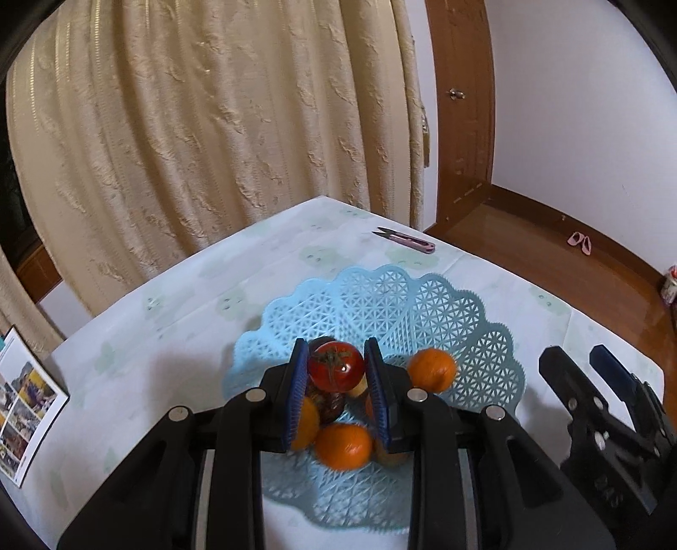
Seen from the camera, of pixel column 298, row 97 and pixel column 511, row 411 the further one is pixel column 298, row 97.
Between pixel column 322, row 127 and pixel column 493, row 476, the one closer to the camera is pixel column 493, row 476.
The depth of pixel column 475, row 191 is 1.824 m.
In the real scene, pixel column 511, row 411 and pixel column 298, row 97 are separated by 0.743 m, point to point.
